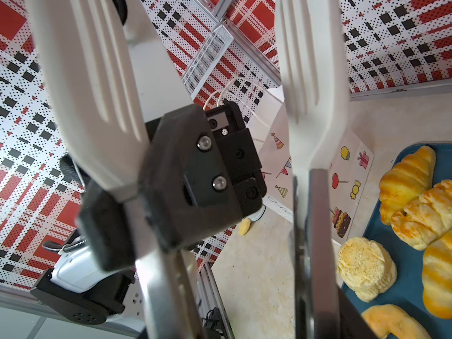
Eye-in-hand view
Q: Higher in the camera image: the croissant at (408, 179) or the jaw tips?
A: the croissant at (408, 179)
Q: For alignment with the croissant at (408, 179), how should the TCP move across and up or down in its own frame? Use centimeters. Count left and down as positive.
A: (-27.0, 10.5)
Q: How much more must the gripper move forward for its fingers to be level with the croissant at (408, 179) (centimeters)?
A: 24.8
